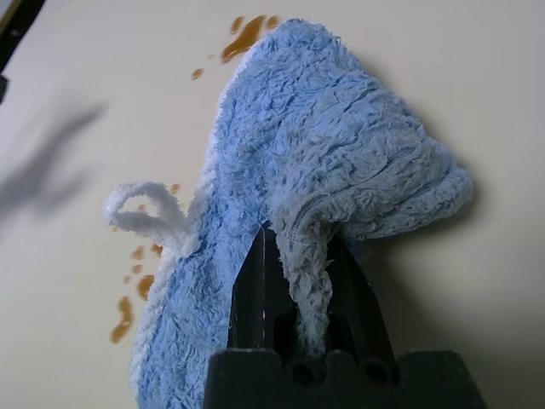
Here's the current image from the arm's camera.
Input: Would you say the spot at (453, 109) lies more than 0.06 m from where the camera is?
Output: yes
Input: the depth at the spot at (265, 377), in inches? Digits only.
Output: 2.3
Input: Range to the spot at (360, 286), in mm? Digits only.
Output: 87
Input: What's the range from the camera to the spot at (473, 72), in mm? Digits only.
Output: 115
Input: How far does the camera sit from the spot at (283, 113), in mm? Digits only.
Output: 117
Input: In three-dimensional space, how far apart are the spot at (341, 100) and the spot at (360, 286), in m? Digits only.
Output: 0.059
